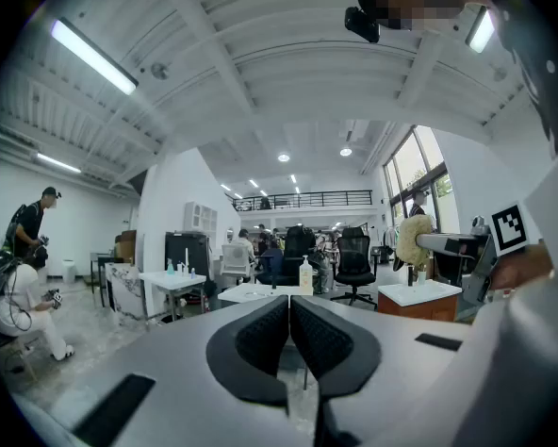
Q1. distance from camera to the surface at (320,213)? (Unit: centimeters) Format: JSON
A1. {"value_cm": 658.7}

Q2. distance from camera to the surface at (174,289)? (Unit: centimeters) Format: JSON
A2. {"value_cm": 109.1}

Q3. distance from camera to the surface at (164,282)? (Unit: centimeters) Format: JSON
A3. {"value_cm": 111.8}

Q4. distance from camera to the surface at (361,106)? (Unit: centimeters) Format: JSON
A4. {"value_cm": 119.9}

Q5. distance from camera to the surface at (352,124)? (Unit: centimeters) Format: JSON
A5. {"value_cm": 399.6}

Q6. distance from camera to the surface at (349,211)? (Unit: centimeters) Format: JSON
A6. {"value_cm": 618.6}

